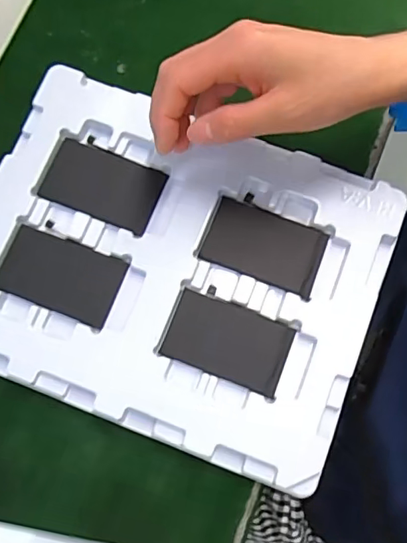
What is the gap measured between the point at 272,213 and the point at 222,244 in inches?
1.67

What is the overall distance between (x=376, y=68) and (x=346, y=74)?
0.057ft

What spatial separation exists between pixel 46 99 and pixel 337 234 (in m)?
0.23

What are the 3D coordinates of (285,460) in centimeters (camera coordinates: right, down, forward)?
(5.1, 11.8, 31.7)

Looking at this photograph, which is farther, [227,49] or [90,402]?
[90,402]

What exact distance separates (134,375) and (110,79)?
9.00 inches

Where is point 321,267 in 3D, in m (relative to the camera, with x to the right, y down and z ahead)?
(0.081, -0.002, 0.354)

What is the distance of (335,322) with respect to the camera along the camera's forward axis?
34.0cm

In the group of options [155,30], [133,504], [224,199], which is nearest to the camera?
[133,504]

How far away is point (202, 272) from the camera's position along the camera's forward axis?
0.35m

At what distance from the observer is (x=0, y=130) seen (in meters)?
0.39

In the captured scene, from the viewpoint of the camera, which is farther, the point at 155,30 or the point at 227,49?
the point at 155,30

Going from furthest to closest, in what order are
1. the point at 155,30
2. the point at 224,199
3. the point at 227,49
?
the point at 155,30, the point at 224,199, the point at 227,49

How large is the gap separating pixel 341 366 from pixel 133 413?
139 millimetres

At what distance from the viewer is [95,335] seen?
0.34 m

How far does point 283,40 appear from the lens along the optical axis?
0.28 m

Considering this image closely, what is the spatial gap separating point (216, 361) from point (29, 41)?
285 millimetres

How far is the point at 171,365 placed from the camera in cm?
33.6

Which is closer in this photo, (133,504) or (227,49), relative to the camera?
(227,49)

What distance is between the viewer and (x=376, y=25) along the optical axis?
43.1 cm

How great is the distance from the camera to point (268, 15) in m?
0.42

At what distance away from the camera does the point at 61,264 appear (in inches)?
13.98

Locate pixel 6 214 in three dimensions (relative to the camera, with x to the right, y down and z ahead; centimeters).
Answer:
(-13.7, -3.9, 35.8)
